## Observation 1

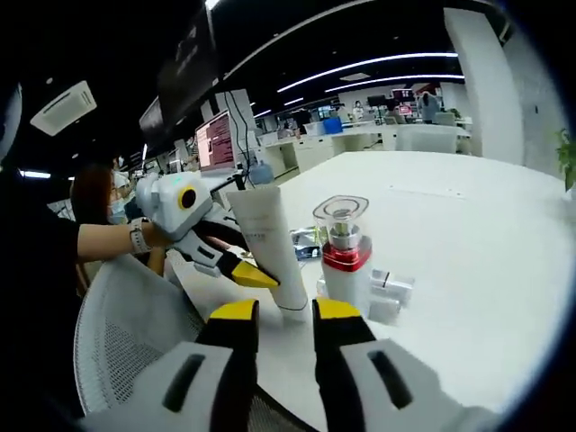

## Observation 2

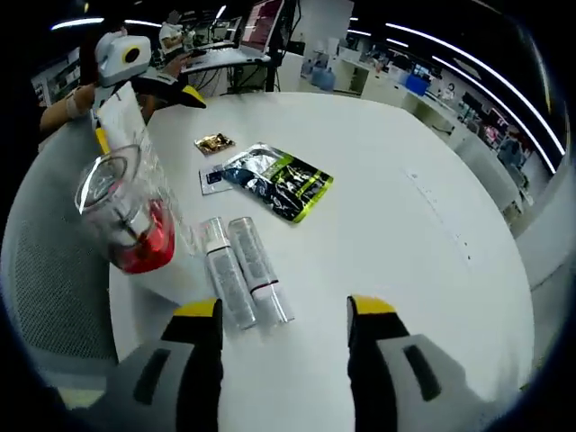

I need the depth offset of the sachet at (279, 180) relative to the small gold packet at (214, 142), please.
-5 cm.
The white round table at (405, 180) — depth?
34 cm.
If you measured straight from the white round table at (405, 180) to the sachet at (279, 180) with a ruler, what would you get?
27 cm.
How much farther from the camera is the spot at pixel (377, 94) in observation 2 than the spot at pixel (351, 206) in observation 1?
191 cm.
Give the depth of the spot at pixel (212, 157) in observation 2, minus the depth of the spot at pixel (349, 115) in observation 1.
-426 cm.
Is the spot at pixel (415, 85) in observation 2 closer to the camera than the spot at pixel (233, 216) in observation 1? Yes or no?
No.
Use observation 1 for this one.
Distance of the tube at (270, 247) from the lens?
17 cm.
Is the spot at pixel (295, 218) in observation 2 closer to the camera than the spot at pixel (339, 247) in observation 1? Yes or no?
No.
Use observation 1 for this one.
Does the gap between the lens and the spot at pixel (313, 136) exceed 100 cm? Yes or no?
Yes.
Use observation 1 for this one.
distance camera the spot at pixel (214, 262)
19 cm.
